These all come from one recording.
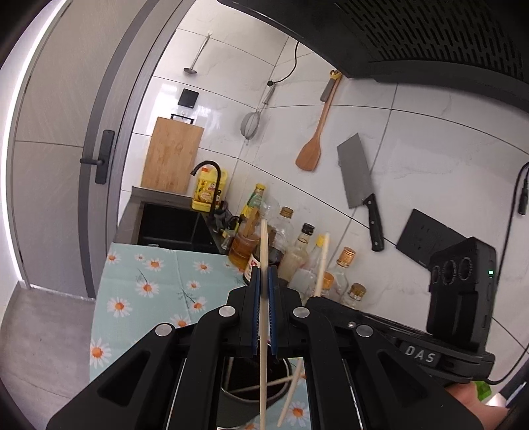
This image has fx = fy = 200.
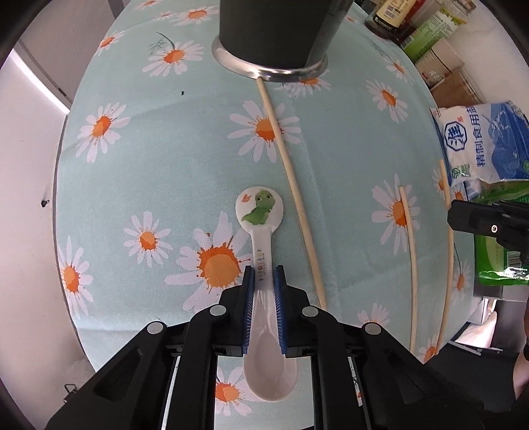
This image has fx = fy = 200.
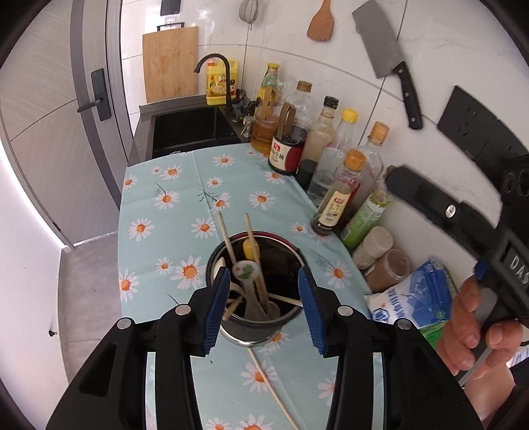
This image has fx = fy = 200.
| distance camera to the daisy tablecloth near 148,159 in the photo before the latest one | 128 millimetres |
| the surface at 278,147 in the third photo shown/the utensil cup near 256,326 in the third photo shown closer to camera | the utensil cup near 256,326 in the third photo shown |
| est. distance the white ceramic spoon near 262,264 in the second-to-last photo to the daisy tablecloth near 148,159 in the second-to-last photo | 112 millimetres |
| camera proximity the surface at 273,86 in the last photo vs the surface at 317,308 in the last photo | the surface at 317,308 in the last photo |
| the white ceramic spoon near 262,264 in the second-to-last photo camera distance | 129 millimetres |
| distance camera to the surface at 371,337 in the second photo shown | 60 millimetres |
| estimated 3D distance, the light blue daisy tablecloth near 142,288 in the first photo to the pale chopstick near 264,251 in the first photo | 432 millimetres |
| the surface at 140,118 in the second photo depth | 130 millimetres |
